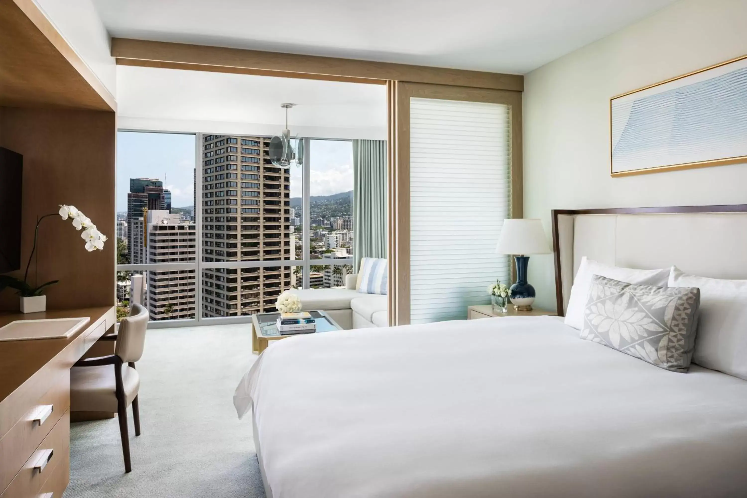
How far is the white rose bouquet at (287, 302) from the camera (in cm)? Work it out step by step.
Edge pixels: (275, 304), (301, 304)
Real size ≈ 24.0 cm
Size in the image = 301 - 275 = 26 px
Focal length ≈ 480 px
Distance = focal length * real size / size in the image = 480 * 24.0 / 26 = 443.1 cm
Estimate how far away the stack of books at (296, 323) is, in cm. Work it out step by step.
Edge pixels: (276, 325), (315, 322)
Real size ≈ 32.8 cm
Size in the image = sqrt((315 - 276)^2 + (325 - 322)^2) = 39 px
Distance = focal length * real size / size in the image = 480 * 32.8 / 39 = 403.7 cm
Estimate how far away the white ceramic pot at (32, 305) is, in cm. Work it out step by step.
Edge pixels: (19, 305), (46, 303)
Real size ≈ 16.4 cm
Size in the image = sqrt((46 - 19)^2 + (305 - 303)^2) = 27 px
Distance = focal length * real size / size in the image = 480 * 16.4 / 27 = 291.6 cm
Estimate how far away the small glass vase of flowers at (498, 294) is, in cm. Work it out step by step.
Edge pixels: (499, 280), (495, 311)
Real size ≈ 25.3 cm
Size in the image = sqrt((499 - 495)^2 + (311 - 280)^2) = 31 px
Distance = focal length * real size / size in the image = 480 * 25.3 / 31 = 391.7 cm
